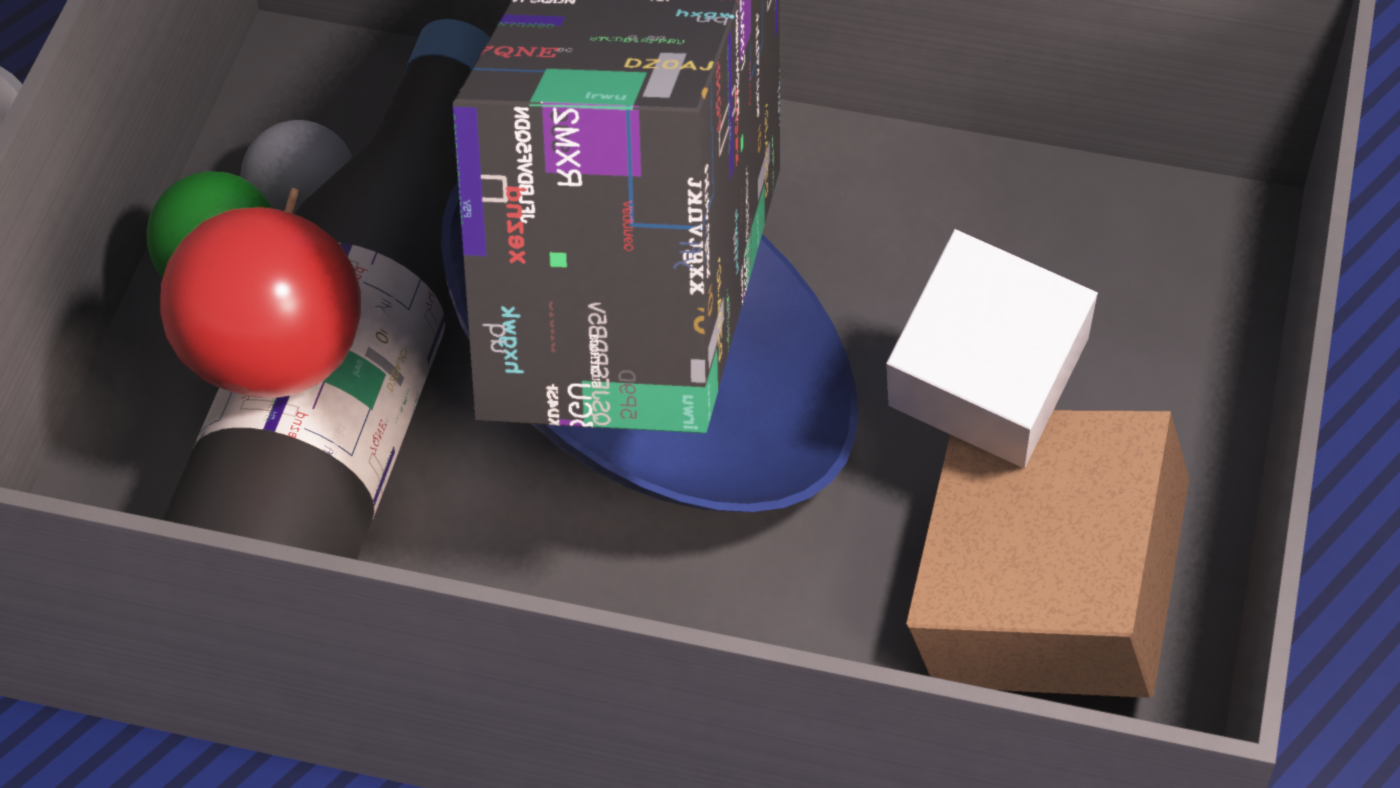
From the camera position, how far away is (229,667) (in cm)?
75.8

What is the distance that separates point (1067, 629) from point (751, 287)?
0.617 ft

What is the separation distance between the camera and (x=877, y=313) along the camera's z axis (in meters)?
0.891

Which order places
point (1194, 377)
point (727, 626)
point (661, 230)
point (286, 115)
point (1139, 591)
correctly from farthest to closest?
point (286, 115), point (1194, 377), point (727, 626), point (1139, 591), point (661, 230)

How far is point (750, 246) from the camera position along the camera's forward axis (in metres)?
0.793

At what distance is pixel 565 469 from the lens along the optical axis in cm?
85.5

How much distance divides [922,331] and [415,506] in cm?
18.5

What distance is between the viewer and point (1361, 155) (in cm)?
93.3

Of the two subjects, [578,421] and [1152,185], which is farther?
[1152,185]

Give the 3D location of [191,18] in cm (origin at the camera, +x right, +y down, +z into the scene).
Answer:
(-17.9, -13.2, 91.5)

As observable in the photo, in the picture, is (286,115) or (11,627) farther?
(286,115)

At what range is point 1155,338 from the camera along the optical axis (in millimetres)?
883

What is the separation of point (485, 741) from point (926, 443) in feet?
0.627

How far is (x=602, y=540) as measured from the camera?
839mm

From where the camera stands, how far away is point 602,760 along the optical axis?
748 mm

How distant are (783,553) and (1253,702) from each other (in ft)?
0.597

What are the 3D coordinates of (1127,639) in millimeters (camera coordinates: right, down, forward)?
(124, 71, 756)

